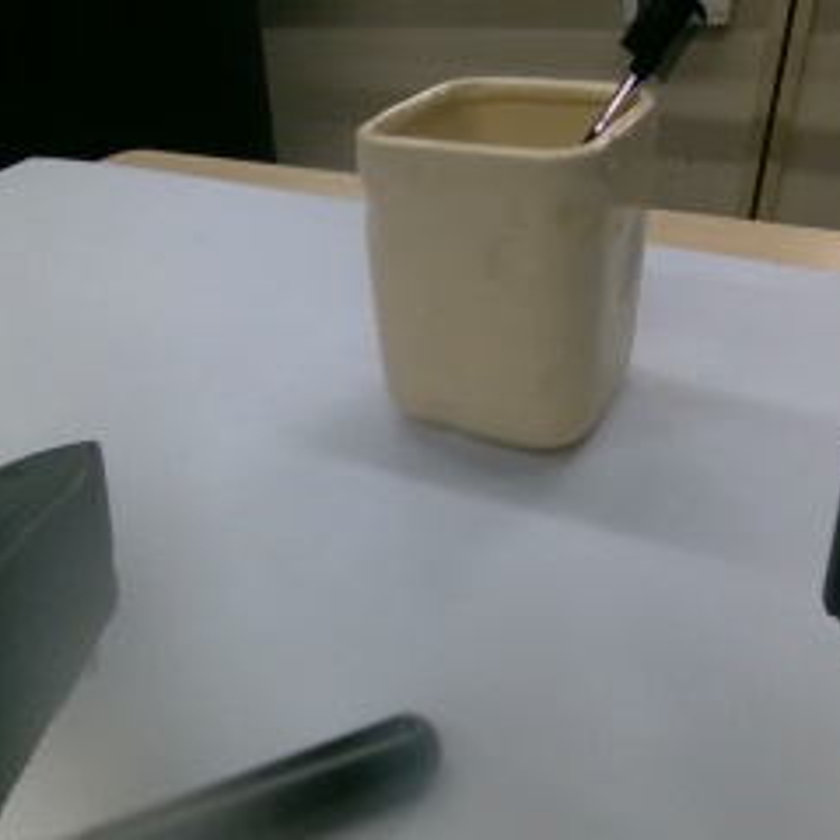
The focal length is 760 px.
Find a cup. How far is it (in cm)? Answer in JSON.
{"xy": [509, 201], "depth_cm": 21.6}
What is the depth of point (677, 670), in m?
0.197
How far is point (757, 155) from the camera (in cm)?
136.1
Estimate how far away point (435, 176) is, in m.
0.223
